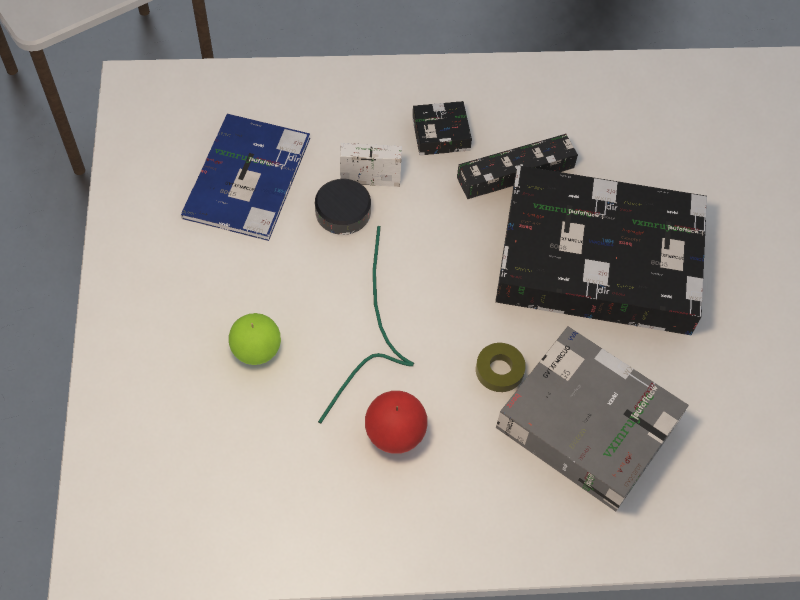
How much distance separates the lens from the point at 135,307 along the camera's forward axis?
63.14 inches

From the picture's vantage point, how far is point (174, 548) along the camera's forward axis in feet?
4.68

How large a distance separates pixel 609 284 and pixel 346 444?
1.437 feet

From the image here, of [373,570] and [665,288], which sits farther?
[665,288]

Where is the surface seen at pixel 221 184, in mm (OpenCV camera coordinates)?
(-274, -178, 1702)

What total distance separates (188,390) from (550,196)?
0.60 m

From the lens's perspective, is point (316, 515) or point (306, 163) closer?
point (316, 515)

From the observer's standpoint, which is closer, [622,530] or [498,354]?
[622,530]

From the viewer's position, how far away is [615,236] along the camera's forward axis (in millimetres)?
1624

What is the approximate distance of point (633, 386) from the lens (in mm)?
1501

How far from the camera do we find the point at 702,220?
1643 mm

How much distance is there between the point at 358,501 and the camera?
1.47 m

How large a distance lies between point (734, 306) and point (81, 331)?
0.95 metres

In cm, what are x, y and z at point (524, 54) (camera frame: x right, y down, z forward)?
(21.0, -41.5, 187.2)

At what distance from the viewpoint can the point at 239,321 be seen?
1.53 metres

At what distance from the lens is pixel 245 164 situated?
1723 mm

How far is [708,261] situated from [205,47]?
4.676 feet
